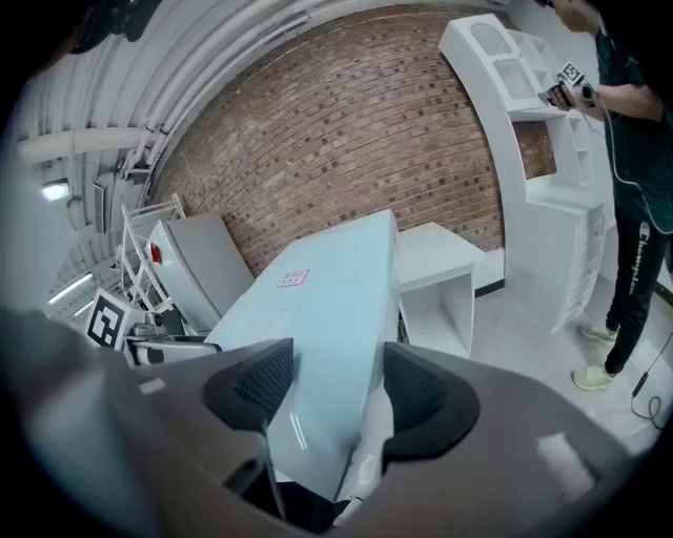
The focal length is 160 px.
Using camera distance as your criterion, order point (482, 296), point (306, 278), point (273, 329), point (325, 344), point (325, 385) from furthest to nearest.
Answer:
point (482, 296) > point (306, 278) > point (273, 329) > point (325, 344) > point (325, 385)

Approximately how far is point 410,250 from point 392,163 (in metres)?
0.598

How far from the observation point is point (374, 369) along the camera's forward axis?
83 mm

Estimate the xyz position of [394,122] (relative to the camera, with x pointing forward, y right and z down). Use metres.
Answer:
(0.757, 0.347, -0.894)

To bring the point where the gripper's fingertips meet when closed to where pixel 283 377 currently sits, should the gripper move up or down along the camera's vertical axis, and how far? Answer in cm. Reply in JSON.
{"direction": "down", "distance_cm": 1.8}

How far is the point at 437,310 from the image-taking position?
3.497 ft

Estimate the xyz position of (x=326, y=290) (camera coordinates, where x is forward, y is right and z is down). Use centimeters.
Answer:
(13.7, -1.1, 2.2)

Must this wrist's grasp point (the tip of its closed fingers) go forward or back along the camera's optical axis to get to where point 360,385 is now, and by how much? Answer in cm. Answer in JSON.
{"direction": "back", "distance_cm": 3.1}

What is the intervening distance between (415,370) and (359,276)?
8.3 cm

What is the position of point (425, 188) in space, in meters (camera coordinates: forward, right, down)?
(0.897, 0.559, -0.501)

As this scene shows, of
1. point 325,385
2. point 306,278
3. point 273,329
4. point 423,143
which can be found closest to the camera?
point 325,385

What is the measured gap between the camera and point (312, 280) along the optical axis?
0.509 ft

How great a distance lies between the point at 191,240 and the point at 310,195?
915 mm

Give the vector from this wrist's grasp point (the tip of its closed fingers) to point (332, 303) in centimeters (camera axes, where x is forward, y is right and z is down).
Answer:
(1.9, 0.2, -2.3)

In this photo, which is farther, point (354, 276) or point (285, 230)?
point (285, 230)

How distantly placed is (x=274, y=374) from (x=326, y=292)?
75mm

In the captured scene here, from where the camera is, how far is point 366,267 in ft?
0.452

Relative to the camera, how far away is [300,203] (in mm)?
1090

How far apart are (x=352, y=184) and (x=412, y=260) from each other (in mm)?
657

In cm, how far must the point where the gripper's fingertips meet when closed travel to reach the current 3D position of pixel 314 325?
1.7

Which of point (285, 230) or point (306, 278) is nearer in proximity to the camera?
point (306, 278)

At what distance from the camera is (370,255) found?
0.480 ft

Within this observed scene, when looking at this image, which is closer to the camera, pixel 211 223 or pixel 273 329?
pixel 273 329

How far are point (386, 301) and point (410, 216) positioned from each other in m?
1.050

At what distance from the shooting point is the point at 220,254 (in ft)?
3.610

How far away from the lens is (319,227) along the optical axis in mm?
1142

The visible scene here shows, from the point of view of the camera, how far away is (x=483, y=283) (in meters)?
1.024
